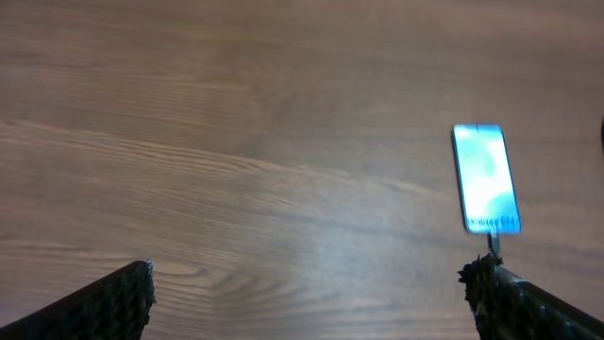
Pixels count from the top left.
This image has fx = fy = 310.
- State whether the phone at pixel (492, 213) appears left or right of the gripper.
- Right for the phone.
